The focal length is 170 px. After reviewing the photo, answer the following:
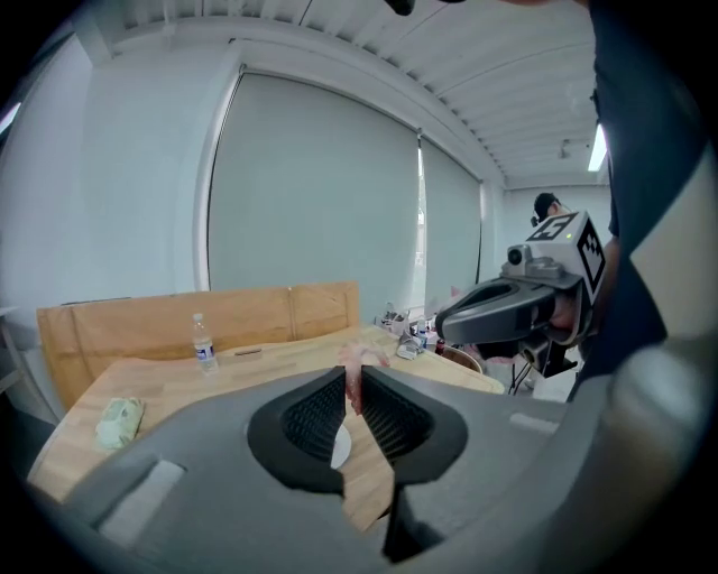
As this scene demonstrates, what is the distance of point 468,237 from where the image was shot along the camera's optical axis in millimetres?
2412

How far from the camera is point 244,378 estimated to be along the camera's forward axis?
482 millimetres

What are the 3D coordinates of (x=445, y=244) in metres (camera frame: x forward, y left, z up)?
(2.024, -1.142, 0.515)

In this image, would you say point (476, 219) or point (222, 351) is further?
point (476, 219)

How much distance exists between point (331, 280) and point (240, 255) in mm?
624

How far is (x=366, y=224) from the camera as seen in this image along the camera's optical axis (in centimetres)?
133.1

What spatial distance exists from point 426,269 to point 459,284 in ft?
3.138

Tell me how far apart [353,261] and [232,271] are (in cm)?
83.9

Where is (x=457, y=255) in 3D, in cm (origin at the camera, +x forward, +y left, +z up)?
(223.2, -143.8, 42.9)

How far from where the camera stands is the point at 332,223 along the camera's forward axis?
3.831ft

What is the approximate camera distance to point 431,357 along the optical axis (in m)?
0.655

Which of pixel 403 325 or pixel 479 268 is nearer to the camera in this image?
pixel 403 325

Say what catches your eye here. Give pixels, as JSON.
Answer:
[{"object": "shrimp", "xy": [358, 360]}]

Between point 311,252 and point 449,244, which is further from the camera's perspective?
point 449,244

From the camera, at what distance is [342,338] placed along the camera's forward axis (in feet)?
2.804

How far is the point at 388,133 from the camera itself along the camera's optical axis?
1327mm

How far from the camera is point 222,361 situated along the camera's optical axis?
1.803ft

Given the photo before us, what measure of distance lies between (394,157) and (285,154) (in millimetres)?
1039
